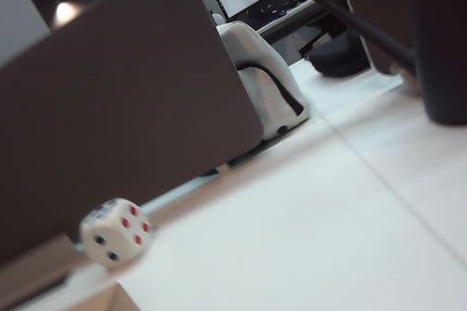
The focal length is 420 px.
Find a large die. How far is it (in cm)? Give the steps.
Pixel: (116, 229)
Opposite edges: (85, 251), (144, 214)
Size in pixels = √((144 − 85)² + (251 − 214)²) = 70 px
Actual size ≈ 11.0 cm
Depth = focal length × actual size / size in pixels = 420 × 11.0 / 70 = 66.0 cm
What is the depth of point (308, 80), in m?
1.10
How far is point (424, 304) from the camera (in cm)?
30.5
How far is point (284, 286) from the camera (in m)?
0.41
